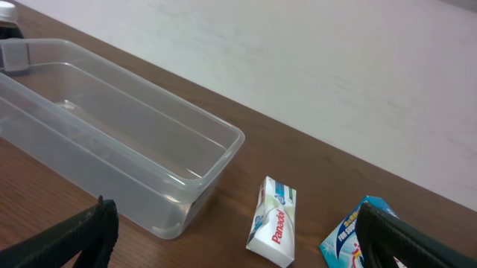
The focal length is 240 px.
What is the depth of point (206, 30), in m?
0.593
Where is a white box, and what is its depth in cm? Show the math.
Position in the image: (273, 220)
Edge pixels: (254, 217), (295, 226)
Size in pixels = √((295 − 254)² + (226 − 217)²) = 42 px
Actual size ≈ 5.1 cm
Depth = focal length × actual size ÷ size in pixels = 240 × 5.1 ÷ 42 = 29.1 cm
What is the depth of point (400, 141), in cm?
56.2
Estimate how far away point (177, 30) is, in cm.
61.4
